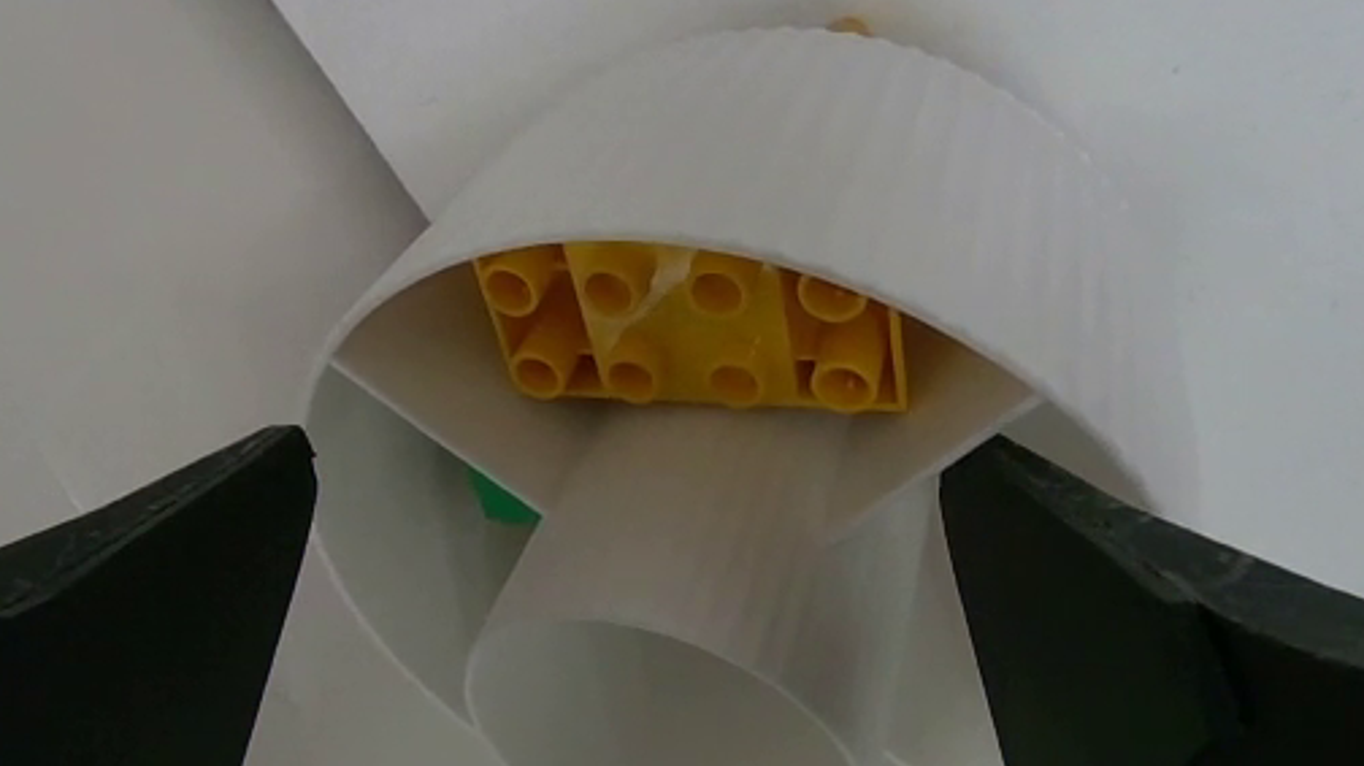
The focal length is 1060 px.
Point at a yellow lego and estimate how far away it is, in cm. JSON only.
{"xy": [612, 318], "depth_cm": 14.5}
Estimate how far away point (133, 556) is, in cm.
10.1
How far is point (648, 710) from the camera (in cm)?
17.4
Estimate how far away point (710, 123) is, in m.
0.150
